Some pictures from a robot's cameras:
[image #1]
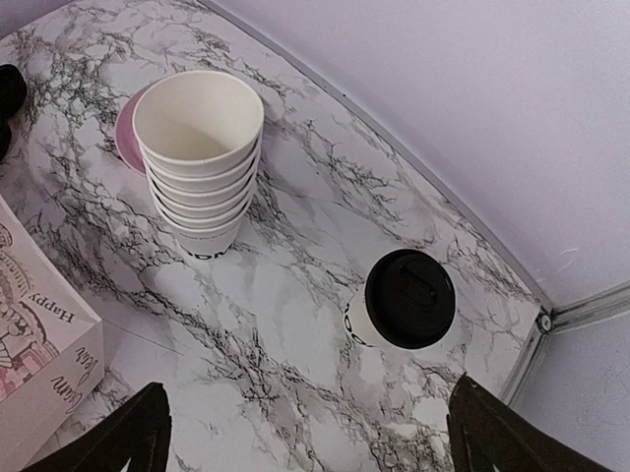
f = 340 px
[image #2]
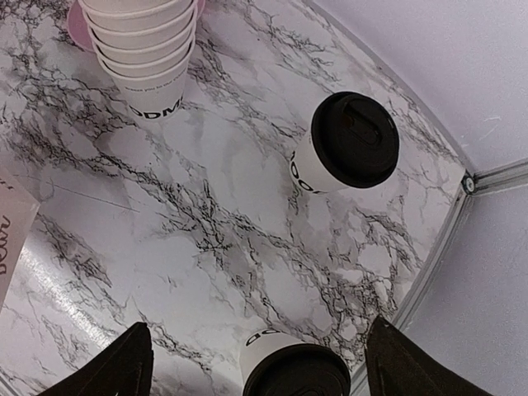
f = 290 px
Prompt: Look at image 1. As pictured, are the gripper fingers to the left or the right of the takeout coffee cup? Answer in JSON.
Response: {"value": "right"}

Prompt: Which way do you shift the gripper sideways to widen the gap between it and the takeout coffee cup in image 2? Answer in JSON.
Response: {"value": "right"}

